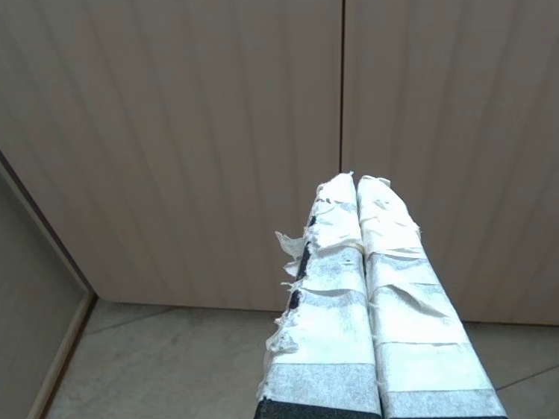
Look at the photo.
Prompt: How far from the camera would you say the spot at (544, 158) is, in millimeters?
Response: 534

Prompt: How far from the camera would you say the spot at (155, 291) is, in millimeters?
Response: 867

Prompt: How far from the camera would you say the spot at (185, 150) is, in millimeters?
Response: 601

Prompt: How far from the camera would you say the spot at (36, 14) is, in millimeters?
Response: 491

